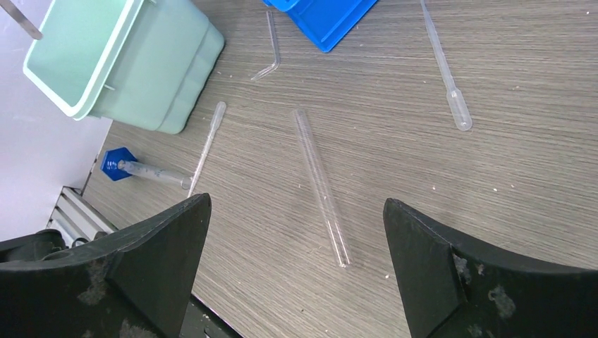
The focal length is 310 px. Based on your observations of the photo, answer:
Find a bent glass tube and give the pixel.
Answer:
(274, 48)

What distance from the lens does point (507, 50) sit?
256 mm

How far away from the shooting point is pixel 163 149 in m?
0.481

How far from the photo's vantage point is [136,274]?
0.085m

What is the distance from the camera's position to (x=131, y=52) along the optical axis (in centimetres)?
35.3

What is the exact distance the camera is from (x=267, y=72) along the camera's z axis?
39.9 centimetres

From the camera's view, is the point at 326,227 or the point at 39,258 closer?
the point at 326,227

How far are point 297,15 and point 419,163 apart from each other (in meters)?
0.184

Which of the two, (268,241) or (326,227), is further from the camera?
(268,241)

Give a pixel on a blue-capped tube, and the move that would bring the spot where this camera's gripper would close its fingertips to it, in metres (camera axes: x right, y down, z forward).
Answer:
(134, 167), offset (-0.253, -0.020, 0.317)

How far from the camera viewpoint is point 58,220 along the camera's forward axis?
61.7 centimetres

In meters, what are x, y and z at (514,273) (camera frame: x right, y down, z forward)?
(0.042, 0.020, 0.059)

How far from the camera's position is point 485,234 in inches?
9.21

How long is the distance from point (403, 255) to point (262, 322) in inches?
9.73

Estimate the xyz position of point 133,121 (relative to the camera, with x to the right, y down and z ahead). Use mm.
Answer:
(-219, -64, 397)

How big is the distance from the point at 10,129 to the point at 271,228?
558 millimetres

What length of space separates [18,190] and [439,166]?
743 millimetres

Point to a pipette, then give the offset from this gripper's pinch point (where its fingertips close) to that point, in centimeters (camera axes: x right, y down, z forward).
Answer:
(444, 70), offset (13.3, -10.7, 12.5)

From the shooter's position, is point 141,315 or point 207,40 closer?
point 141,315

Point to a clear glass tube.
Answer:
(321, 183)

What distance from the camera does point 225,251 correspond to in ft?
1.204
